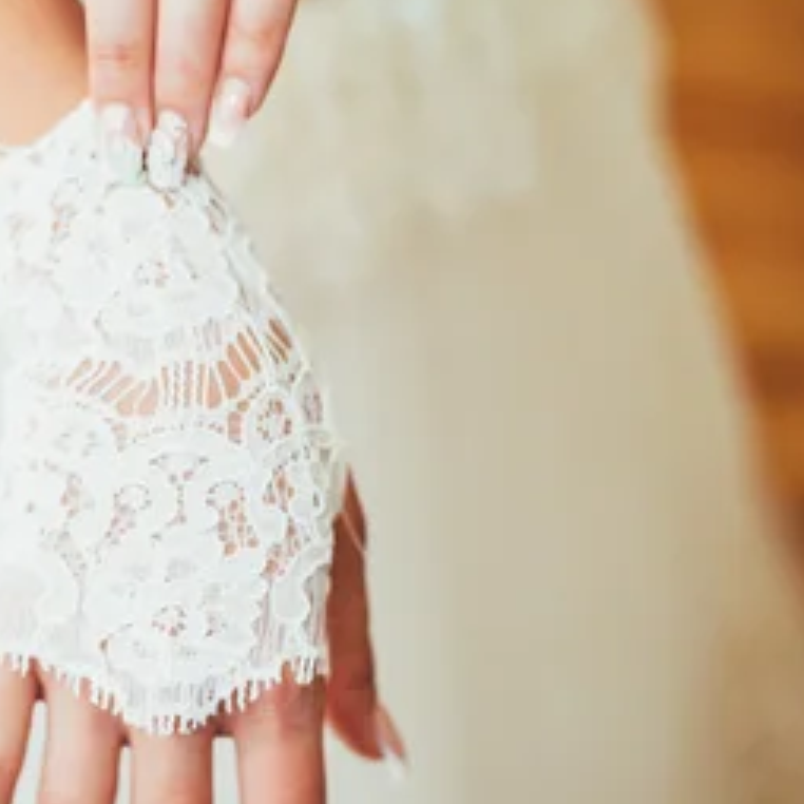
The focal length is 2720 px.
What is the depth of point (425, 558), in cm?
79.7
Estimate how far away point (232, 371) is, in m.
0.605
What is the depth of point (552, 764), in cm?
82.8
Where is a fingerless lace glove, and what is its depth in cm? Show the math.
Location: (144, 438)
Edge pixels: (68, 121), (207, 716)
Size in the image = sqrt((207 - 68)^2 + (716 - 121)^2) = 611 px
True size ≈ 13.5 cm
Distance from the camera = focal length * true size / size in the image = 2720 * 13.5 / 611 = 60.1 cm
